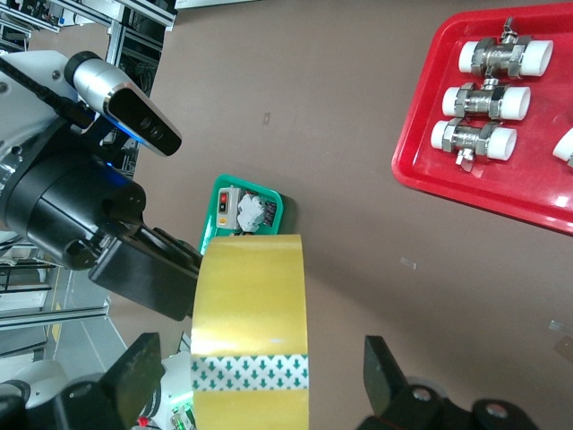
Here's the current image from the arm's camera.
Question: Report fingertip-to-tape at (251, 305) range. Measure in mm. Digits only.
Answer: 25

